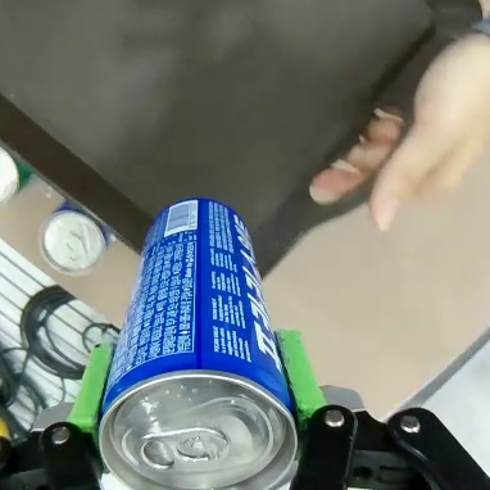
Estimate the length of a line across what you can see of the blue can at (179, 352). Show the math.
Physical size ~ 4.3 cm
Endpoints: (116, 352), (278, 352)
Apparent size = 278 - 116 = 162 px
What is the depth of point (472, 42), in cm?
22.7
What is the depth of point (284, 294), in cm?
53.6
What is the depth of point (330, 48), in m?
0.299
